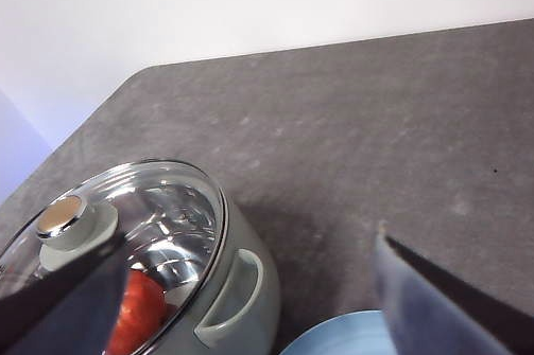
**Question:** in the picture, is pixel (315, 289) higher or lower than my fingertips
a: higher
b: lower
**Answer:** b

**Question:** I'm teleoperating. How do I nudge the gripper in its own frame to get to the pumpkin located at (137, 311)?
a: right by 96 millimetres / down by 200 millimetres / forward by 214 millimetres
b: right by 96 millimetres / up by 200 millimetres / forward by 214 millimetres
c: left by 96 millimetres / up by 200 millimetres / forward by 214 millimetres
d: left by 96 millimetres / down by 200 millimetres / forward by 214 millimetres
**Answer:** d

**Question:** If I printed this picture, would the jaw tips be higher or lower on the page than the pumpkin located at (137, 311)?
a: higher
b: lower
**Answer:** a

